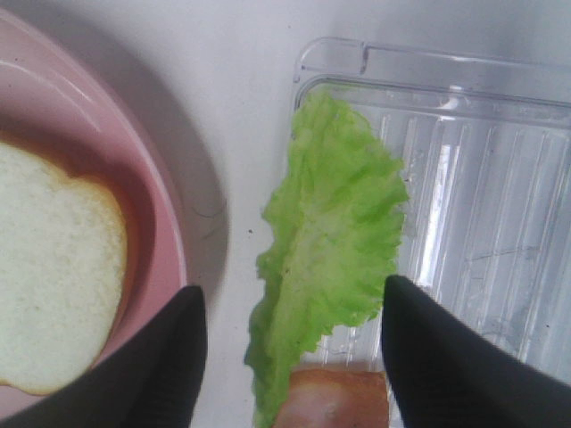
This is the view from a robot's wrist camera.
Quick one: depth of pixel (552, 331)? Give it in meters. Tell me briefly.
Answer: About 0.202 meters.
Say the depth of pixel (11, 383). Give it in meters. Answer in a sentence.
Answer: I'd estimate 0.183 meters.
I want to know how far pixel (247, 144) is from the camera. Give it in meters. Tell me briefly.
Answer: Estimated at 0.188 meters.
what is distance of pixel (360, 15) to the camera
Give it in meters. Tell me briefly.
Answer: Approximately 0.177 meters.
